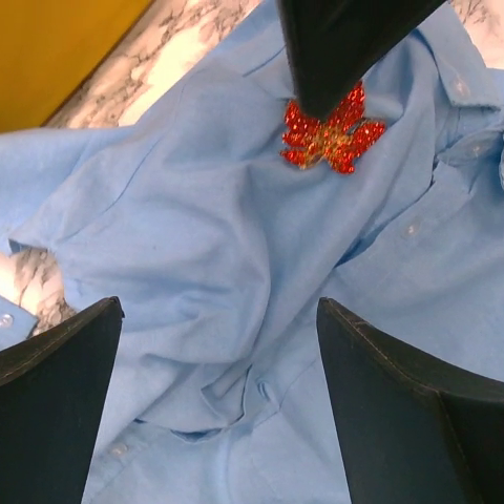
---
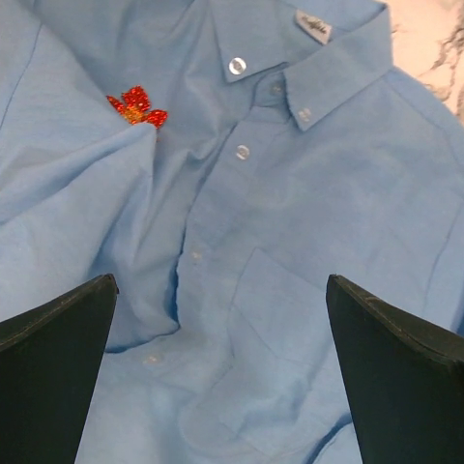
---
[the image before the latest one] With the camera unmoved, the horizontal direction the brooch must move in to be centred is left.
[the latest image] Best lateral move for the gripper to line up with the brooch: left.
